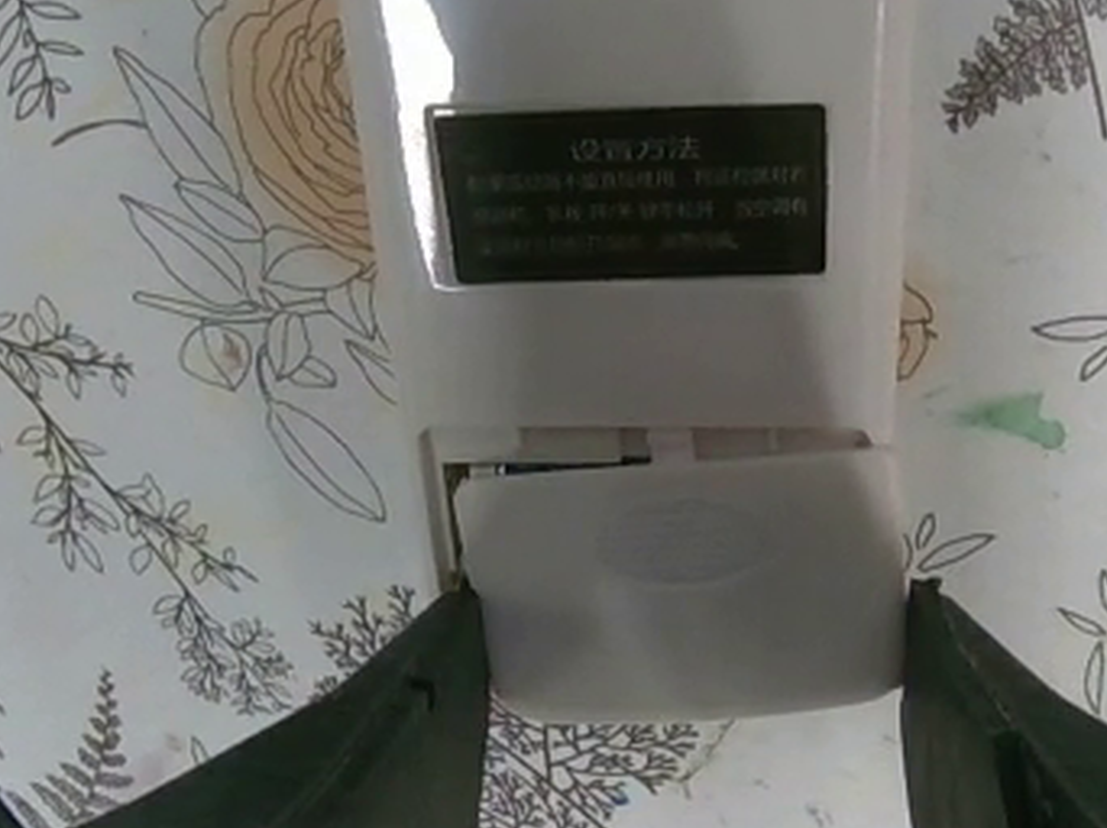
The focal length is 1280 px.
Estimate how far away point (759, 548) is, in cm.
13.3
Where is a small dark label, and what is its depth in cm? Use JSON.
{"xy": [593, 192], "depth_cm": 11.7}
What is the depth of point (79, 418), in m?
0.165
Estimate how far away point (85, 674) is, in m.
0.187
